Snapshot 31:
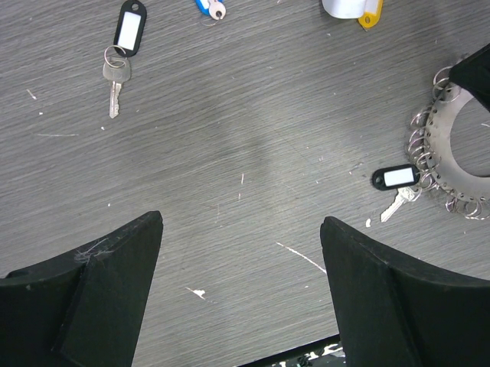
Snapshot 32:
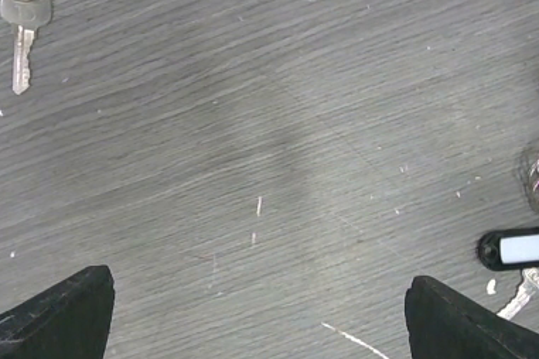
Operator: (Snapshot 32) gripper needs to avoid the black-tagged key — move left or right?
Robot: left
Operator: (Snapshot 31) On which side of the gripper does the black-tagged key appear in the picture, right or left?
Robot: left
